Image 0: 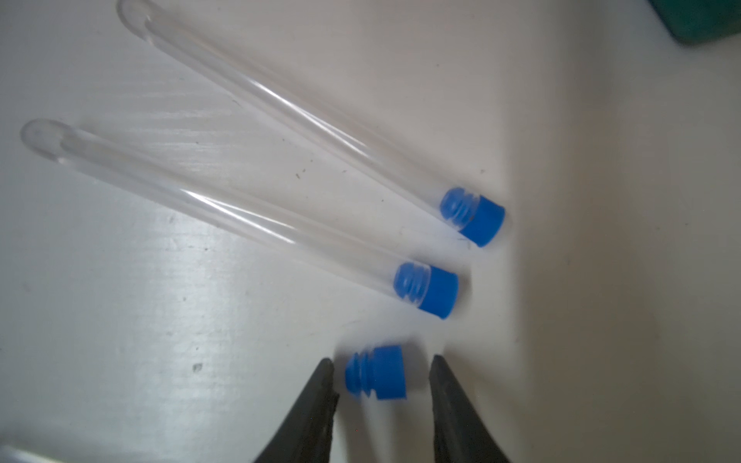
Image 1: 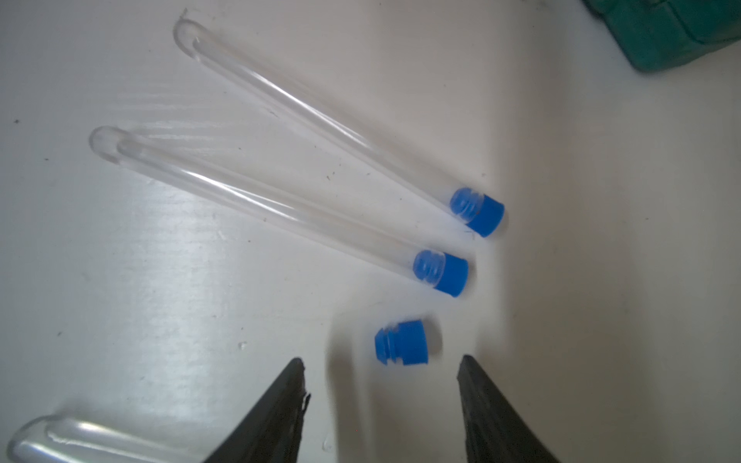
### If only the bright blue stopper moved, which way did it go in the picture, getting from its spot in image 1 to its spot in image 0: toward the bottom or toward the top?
toward the bottom

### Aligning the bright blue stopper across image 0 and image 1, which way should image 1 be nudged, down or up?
down

